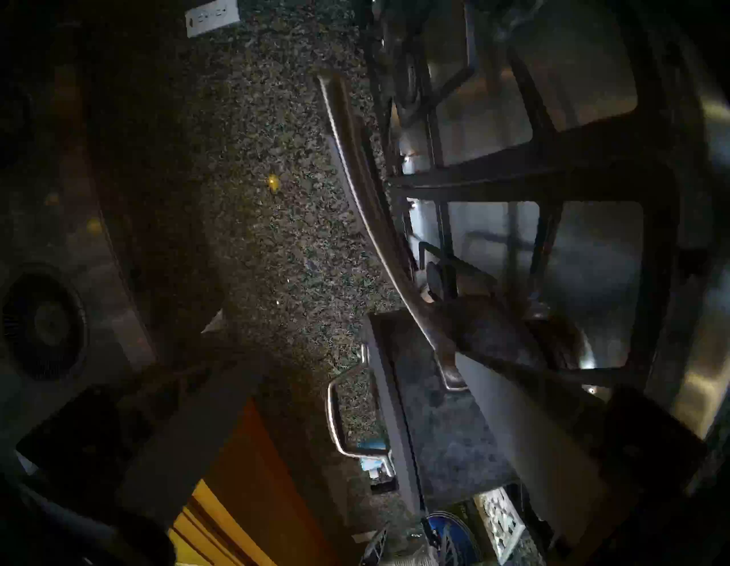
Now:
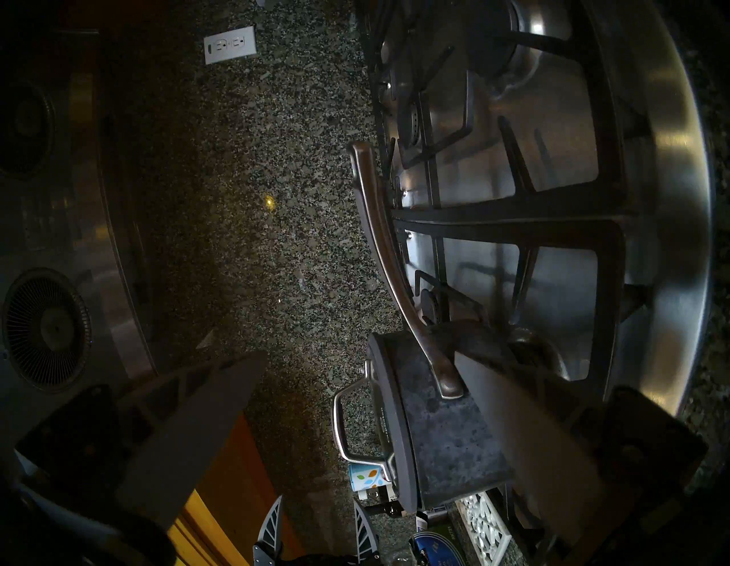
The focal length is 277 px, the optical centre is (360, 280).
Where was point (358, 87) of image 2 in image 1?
[351, 47]
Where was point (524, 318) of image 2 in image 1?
[544, 293]
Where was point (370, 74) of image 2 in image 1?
[362, 32]
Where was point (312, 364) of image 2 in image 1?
[317, 344]
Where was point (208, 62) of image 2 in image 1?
[190, 35]
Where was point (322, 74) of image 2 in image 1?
[311, 36]
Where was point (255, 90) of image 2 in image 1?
[240, 59]
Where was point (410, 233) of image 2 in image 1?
[413, 202]
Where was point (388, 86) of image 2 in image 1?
[382, 42]
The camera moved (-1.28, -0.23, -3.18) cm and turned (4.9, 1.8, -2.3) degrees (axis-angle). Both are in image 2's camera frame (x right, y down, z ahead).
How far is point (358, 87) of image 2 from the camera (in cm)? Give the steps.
In image 1: (351, 47)
Lens distortion: too large to triangulate
Estimated depth ≈ 55.2 cm
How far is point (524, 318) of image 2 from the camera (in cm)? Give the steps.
In image 1: (544, 293)
Lens distortion: too large to triangulate
Estimated depth ≈ 19.3 cm
